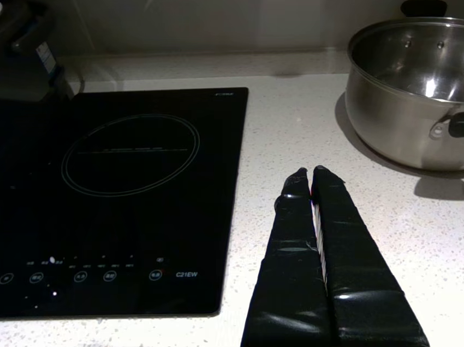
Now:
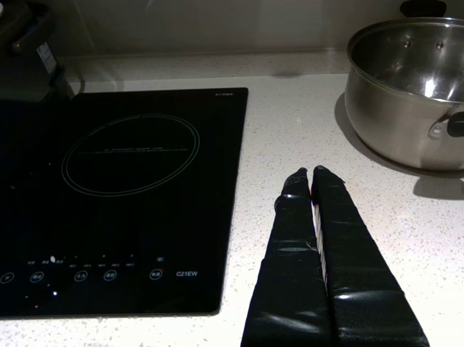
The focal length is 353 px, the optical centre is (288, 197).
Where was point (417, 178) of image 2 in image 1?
[418, 178]
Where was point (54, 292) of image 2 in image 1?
[54, 293]
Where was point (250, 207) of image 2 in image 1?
[250, 207]
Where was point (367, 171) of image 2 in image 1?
[368, 171]
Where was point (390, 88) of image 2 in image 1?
[391, 88]
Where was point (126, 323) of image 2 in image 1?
[126, 324]
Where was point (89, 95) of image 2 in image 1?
[89, 95]
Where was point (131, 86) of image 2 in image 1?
[131, 86]
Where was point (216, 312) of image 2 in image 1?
[216, 313]
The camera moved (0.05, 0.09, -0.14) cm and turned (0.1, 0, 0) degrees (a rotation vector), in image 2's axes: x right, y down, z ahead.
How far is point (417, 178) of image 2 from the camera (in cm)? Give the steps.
Match in image 1: (418, 178)
Lens distortion: small
Corrected for the turn = (418, 178) rotated by (-0.1, 0, 0) degrees = (418, 179)
Parallax in x = 418 - 417 = 1 px, too small to triangulate
Estimated depth ≈ 44.9 cm
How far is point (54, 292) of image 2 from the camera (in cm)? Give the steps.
Match in image 1: (54, 293)
Lens distortion: small
Corrected for the turn = (54, 293) rotated by (-0.1, 0, 0) degrees = (54, 294)
Parallax in y = 294 - 292 = 2 px, too small to triangulate
Estimated depth ≈ 34.2 cm
